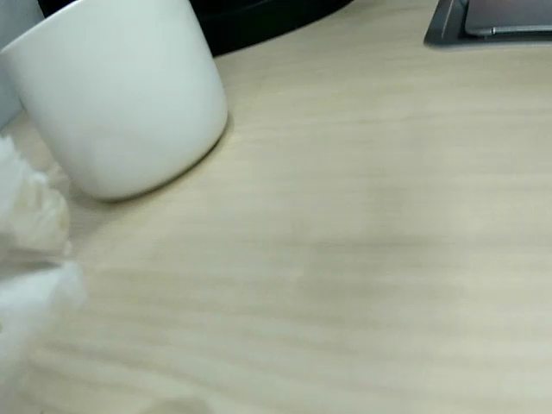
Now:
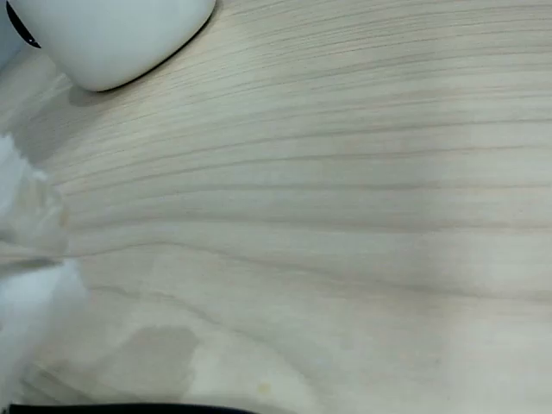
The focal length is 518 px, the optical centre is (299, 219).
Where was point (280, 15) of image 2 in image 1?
[291, 151]
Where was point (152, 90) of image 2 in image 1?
[152, 212]
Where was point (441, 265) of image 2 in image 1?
out of view
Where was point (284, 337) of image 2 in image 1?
out of view
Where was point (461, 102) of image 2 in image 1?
[461, 304]
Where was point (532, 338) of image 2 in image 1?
out of view
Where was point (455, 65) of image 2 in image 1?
[463, 255]
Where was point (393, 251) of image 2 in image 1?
out of view
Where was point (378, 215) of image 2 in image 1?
out of view
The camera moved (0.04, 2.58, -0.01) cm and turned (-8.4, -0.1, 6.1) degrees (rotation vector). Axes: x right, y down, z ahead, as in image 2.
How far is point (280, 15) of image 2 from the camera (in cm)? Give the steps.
Same point in image 1: (291, 151)
Lens distortion: too large to triangulate
Estimated depth ≈ 17.7 cm
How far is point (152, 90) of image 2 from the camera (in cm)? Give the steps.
Same point in image 1: (152, 212)
Lens distortion: too large to triangulate
Estimated depth ≈ 18.4 cm
